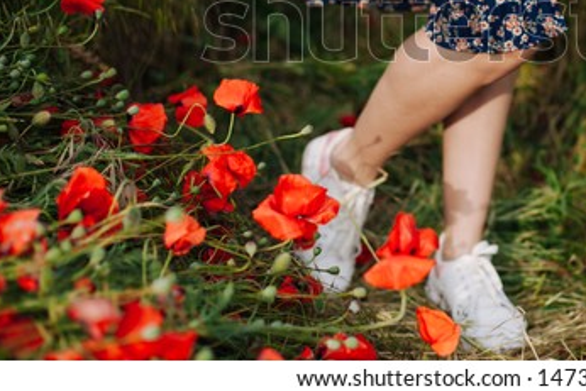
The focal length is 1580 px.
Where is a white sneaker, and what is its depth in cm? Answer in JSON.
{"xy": [342, 224], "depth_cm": 246.0}
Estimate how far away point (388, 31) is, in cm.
316.9
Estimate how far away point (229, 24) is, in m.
3.029
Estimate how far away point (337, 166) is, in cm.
248.7
